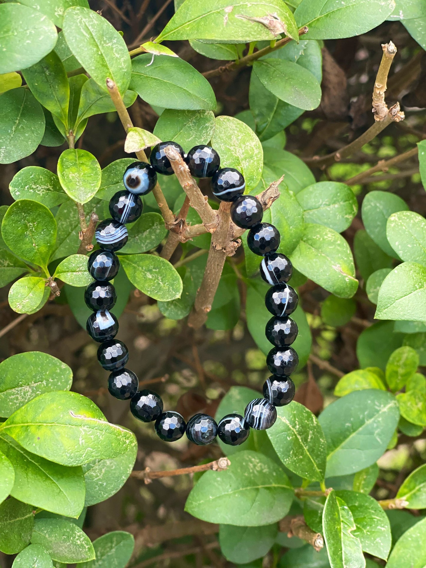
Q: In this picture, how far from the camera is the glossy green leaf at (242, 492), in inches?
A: About 8.6 in.
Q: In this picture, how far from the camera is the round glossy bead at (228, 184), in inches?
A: About 7.3 in.
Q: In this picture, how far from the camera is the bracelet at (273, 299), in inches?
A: About 8.0 in.
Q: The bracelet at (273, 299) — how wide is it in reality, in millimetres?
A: About 53 mm.
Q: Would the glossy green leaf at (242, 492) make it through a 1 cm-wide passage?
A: No.
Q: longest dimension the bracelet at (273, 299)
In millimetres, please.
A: About 78 mm.
